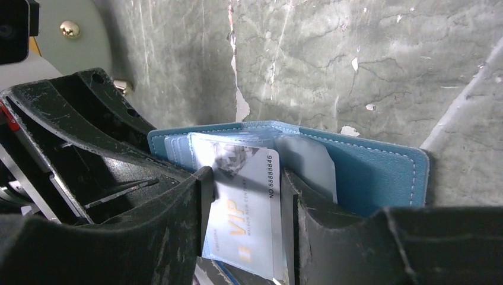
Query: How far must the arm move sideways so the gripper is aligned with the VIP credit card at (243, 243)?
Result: 0.2 cm to the left.
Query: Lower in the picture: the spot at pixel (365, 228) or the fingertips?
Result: The spot at pixel (365, 228).
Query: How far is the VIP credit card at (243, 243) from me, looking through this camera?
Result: 15.7 cm.
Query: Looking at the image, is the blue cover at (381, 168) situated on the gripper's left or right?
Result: Right.
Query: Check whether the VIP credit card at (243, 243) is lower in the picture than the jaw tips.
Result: Yes.
